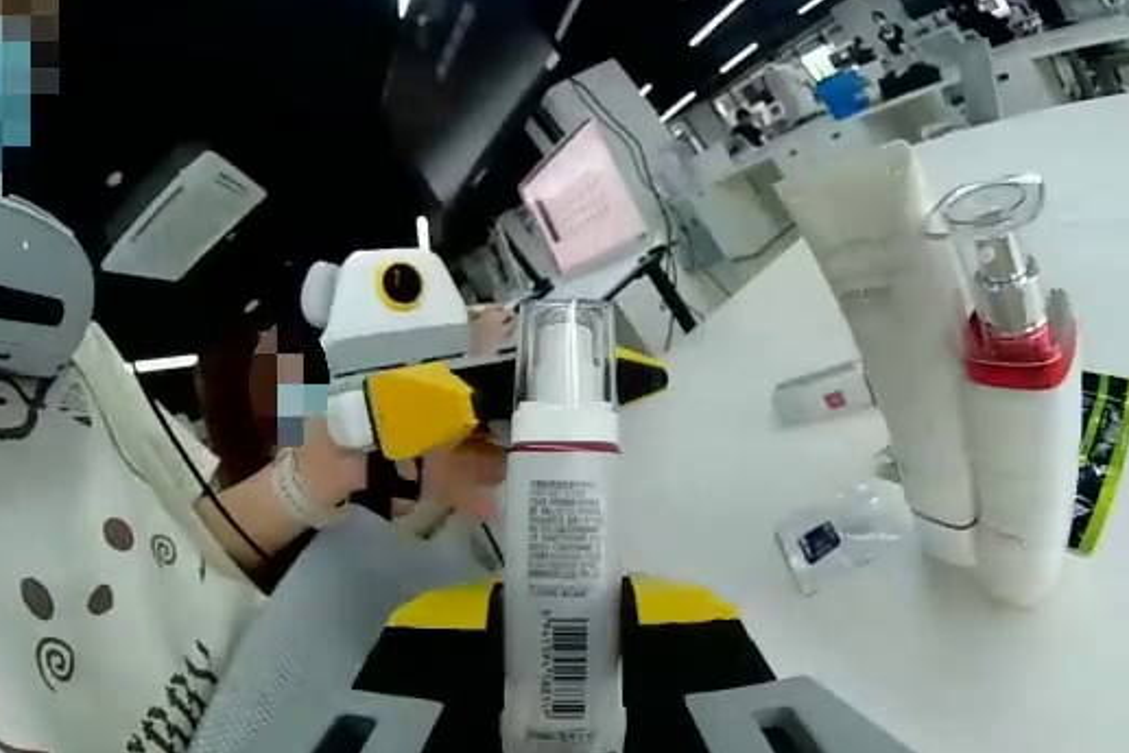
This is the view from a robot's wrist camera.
1. I'd like the distance from the camera to the tube @ (564, 441). Tell me briefly.
About 10.7 centimetres from the camera.
2. What gripper opening do I need for the tube @ (564, 441)? Tell me briefly.
Somewhere near 2.3 centimetres.
